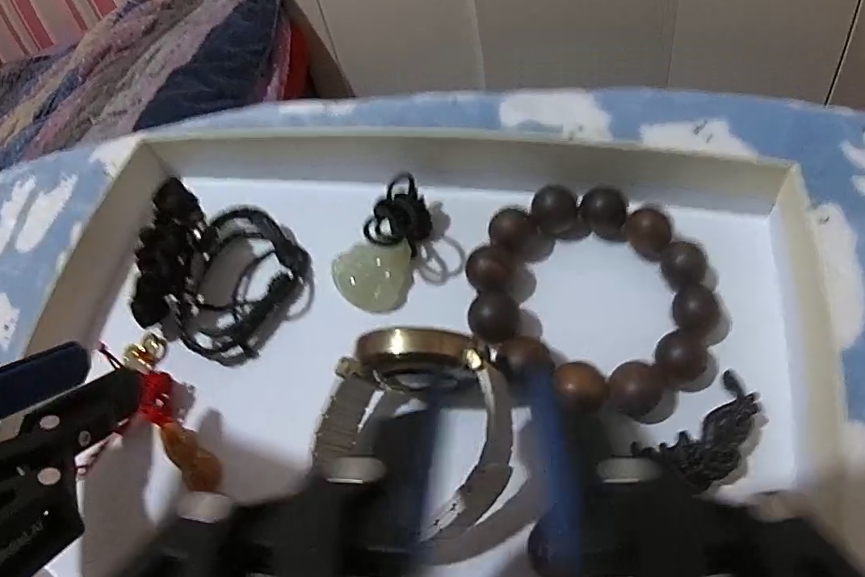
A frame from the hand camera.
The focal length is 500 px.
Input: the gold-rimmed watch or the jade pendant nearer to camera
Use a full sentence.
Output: The gold-rimmed watch and the jade pendant differ in depth, and the closer of them is the gold-rimmed watch.
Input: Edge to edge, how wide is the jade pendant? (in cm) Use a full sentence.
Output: To fit around the jade pendant, the fingers should spread 3.4 cm.
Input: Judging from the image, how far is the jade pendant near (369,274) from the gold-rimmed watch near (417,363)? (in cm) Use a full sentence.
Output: The 3D distance between the jade pendant and the gold-rimmed watch comes to 6.1 cm.
